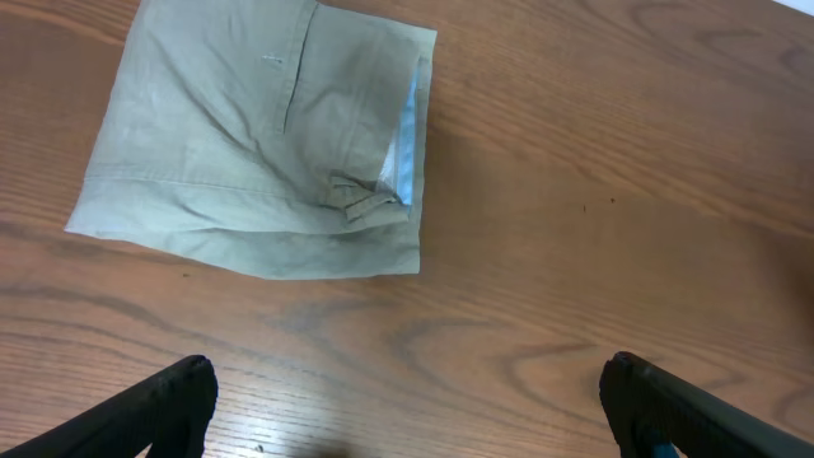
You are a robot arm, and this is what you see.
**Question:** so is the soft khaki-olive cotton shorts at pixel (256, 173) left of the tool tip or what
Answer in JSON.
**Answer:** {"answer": true}

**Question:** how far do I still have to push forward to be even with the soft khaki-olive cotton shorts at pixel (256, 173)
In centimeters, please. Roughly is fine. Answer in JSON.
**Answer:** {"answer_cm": 27}

